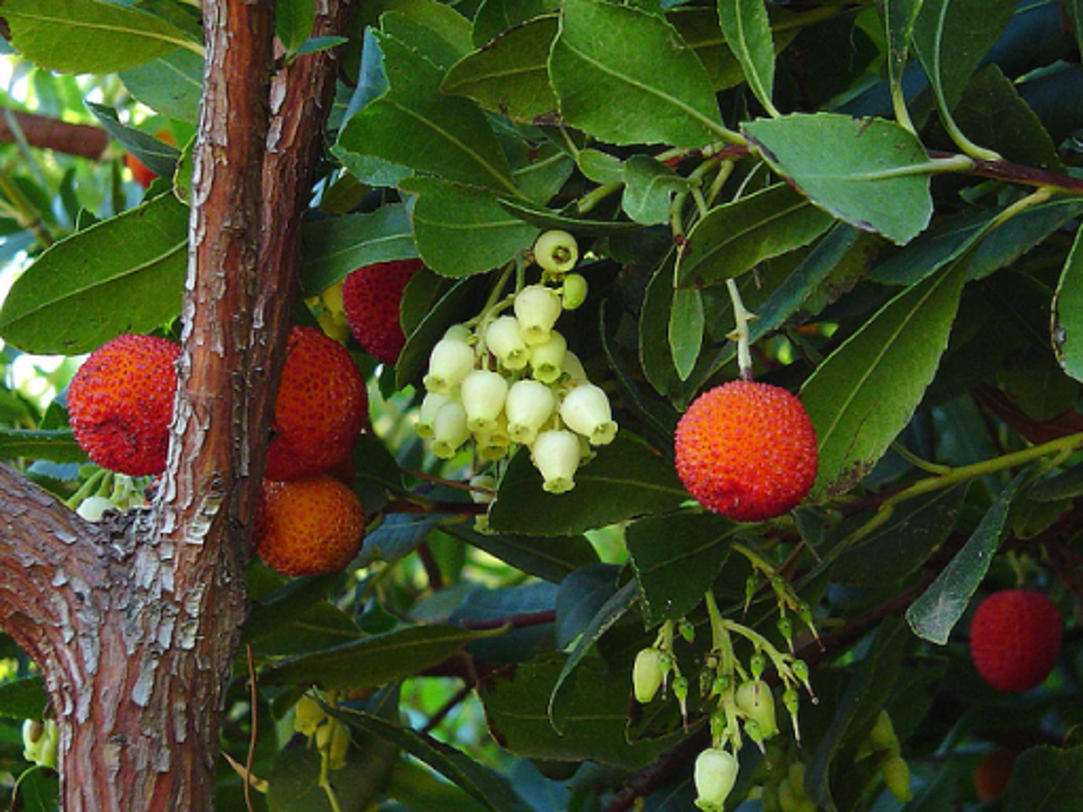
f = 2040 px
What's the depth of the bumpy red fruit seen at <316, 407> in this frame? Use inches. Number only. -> 11.6
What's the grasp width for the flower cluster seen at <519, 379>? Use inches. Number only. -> 1.2
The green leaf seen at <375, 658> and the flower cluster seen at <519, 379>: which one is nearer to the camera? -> flower cluster
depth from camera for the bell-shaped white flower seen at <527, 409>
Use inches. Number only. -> 11.0
